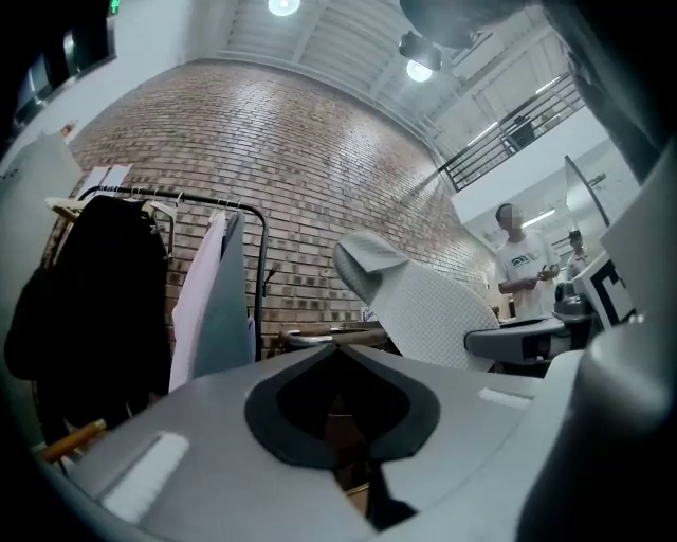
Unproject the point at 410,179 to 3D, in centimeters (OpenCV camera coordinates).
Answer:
(97.7, -120.4, 189.1)

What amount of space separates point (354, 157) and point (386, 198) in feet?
1.783

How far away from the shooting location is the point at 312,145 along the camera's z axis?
46.78 inches

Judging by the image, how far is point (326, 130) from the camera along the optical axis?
54.52 inches

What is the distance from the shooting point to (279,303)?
0.717m

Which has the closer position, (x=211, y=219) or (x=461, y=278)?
(x=211, y=219)

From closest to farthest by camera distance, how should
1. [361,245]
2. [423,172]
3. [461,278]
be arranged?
1. [361,245]
2. [461,278]
3. [423,172]

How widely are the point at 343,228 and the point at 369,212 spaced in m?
0.338

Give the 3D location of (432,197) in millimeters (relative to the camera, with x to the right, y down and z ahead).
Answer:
(1380, -1048, 2052)

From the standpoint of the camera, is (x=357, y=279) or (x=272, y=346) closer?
(x=357, y=279)

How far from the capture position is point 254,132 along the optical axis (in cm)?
94.5

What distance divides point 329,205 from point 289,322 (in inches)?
30.65

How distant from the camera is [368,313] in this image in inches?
26.08

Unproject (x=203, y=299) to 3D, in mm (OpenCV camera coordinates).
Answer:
(-248, 57, 239)

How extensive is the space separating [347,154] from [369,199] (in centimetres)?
58.3

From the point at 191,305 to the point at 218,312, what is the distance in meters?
0.058

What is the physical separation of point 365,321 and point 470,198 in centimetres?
306.7

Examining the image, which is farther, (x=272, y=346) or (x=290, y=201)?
(x=290, y=201)

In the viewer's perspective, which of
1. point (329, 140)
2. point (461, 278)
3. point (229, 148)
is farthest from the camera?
point (461, 278)

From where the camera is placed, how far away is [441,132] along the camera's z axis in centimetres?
326.4

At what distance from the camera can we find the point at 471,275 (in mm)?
1953

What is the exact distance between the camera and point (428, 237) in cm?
158.5

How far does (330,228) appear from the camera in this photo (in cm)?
99.2
